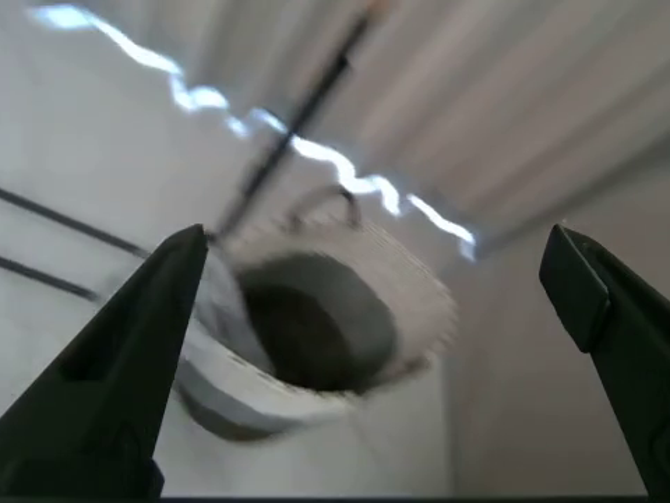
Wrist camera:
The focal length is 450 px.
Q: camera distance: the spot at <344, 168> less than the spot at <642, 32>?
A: no
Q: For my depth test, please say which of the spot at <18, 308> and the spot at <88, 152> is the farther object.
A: It would be the spot at <88, 152>.
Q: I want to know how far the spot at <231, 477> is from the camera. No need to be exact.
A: I'd say 96 cm.
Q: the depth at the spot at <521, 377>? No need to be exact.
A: 121 cm from the camera.
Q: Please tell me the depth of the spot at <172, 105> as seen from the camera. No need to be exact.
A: Around 134 cm.
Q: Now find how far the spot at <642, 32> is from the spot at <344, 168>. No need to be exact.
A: Somewhere around 93 cm.
